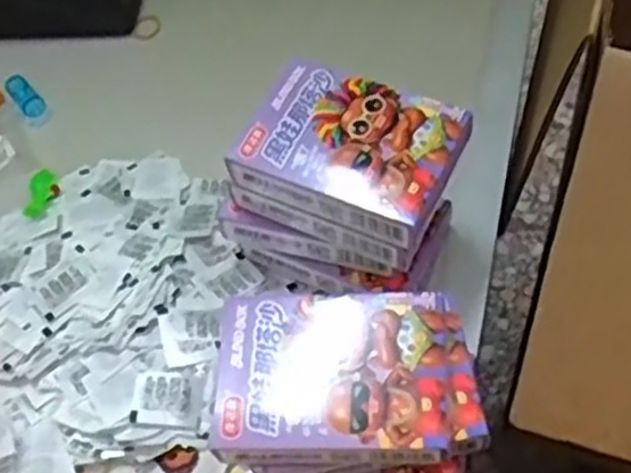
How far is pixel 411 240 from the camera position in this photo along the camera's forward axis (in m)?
0.357

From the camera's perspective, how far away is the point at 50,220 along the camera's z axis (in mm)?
464

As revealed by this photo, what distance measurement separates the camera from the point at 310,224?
391 mm

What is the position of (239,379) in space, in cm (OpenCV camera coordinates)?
(-3.0, 5.7, 33.8)

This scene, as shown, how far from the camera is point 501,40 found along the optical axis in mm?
528

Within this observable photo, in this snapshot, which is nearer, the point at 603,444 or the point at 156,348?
the point at 603,444

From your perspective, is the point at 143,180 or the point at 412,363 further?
the point at 143,180

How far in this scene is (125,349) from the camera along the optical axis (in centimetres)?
40.9

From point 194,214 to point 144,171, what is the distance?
0.162 ft

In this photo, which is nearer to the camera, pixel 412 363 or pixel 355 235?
pixel 412 363

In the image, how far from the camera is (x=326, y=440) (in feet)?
1.058

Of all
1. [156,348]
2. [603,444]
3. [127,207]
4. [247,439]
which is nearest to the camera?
[247,439]

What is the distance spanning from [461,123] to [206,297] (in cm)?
15.3

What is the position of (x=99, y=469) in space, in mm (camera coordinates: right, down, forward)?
(-99, 106, 388)

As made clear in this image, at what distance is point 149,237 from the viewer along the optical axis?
1.465ft

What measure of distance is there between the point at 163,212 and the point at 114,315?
7.1cm

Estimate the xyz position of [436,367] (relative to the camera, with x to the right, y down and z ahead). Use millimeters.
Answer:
(47, 52, 330)

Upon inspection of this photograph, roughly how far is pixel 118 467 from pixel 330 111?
188 millimetres

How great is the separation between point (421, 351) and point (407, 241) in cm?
5.1

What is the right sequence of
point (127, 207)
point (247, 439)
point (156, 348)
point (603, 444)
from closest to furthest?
point (247, 439), point (603, 444), point (156, 348), point (127, 207)

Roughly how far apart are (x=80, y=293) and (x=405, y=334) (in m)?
0.179

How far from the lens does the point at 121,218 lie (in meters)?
0.460

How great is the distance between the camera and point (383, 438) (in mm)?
319
